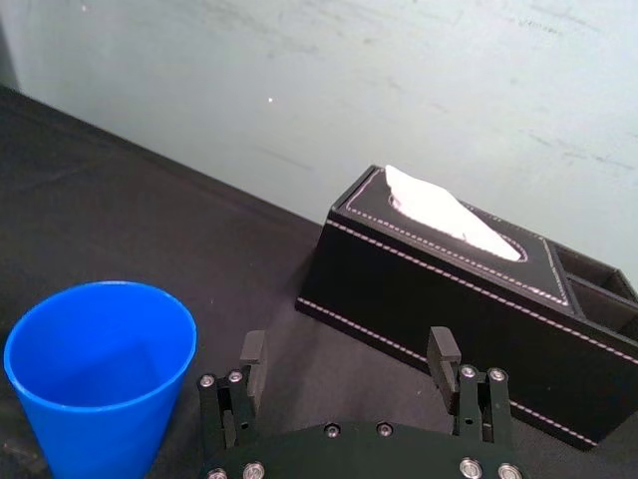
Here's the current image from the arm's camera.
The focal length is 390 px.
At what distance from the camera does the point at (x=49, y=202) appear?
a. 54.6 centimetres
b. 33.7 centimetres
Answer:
b
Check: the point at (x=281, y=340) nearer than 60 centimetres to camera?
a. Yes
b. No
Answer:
a
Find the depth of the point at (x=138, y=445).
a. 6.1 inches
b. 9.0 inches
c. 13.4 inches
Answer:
a
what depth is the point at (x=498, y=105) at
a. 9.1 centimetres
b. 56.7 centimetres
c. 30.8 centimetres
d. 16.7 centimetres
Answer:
b
